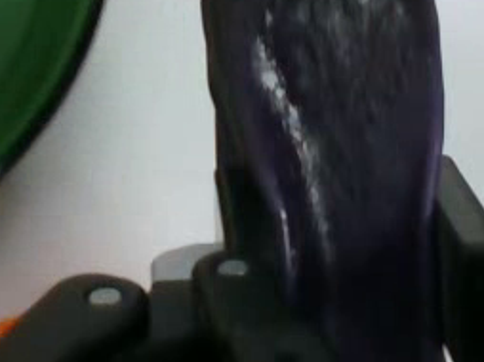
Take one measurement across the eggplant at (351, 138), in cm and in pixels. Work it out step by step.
Actual size ~ 3.5 cm
Edges: (218, 149), (443, 132)
Size in pixels = sqrt((443 - 218)**2 + (149 - 132)**2) = 226 px
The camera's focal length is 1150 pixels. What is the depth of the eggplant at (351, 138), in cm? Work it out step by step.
Distance from the camera = focal length * actual size / size in pixels = 1150 * 3.5 / 226 = 17.8 cm
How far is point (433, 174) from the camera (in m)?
0.17
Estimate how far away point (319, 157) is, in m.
0.17
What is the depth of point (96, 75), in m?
0.36
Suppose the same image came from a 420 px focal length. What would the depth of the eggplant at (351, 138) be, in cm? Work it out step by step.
Distance from the camera = focal length * actual size / size in pixels = 420 * 3.5 / 226 = 6.5 cm
